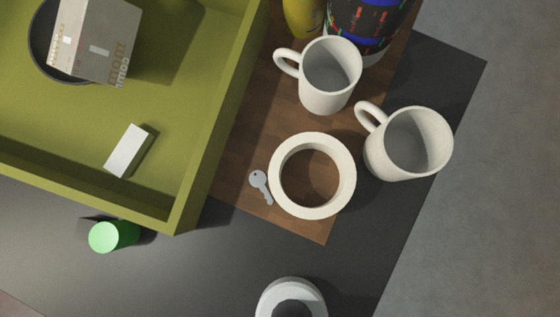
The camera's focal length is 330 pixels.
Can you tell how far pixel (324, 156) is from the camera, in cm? 42.6 cm.
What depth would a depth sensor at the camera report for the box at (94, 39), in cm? 34.0 cm.
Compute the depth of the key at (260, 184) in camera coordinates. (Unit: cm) 42.3 cm.
